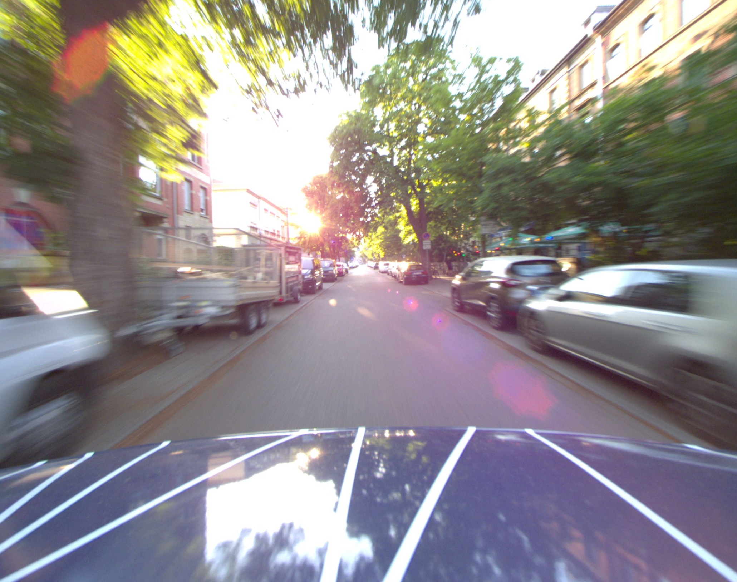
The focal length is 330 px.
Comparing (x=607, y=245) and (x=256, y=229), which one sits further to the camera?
(x=256, y=229)

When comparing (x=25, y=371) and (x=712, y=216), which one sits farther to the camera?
(x=712, y=216)

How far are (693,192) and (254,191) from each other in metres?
35.2

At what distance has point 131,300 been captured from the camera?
5012 millimetres

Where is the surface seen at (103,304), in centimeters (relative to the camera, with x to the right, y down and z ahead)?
(-367, 18, 445)

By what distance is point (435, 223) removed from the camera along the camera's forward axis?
3078 cm

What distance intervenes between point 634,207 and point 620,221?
19.5 inches

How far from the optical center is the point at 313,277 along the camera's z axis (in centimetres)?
1649

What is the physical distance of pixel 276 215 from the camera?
43.9m

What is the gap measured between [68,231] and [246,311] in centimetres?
374

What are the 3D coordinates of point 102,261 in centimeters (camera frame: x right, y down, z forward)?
(-372, -42, 444)

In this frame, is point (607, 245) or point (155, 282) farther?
point (607, 245)

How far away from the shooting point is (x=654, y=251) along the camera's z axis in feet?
33.9

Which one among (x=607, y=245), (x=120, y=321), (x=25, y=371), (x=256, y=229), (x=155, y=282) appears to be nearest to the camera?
(x=25, y=371)

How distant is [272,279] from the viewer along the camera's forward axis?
866 centimetres

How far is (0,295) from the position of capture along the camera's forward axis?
2.18 metres

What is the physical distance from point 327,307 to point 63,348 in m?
9.52

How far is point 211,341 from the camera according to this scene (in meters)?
7.13

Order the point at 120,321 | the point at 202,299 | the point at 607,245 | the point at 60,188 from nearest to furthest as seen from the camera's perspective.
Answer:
1. the point at 60,188
2. the point at 120,321
3. the point at 202,299
4. the point at 607,245

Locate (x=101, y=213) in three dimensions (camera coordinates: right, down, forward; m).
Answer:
(-3.74, -1.08, 4.38)

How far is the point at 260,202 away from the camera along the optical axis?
37.7 meters

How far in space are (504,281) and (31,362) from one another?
6941 millimetres

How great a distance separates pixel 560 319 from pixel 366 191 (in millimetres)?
18635
